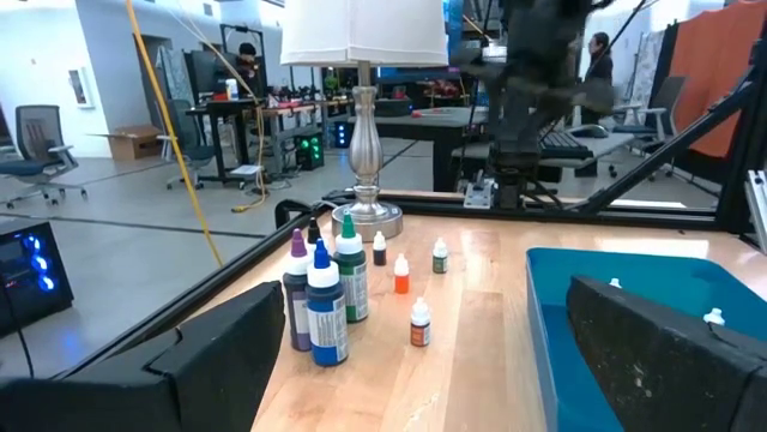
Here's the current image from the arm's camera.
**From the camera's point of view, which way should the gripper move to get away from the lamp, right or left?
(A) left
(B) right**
(B)

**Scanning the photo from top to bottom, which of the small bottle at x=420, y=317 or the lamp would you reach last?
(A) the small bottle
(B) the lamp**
(A)

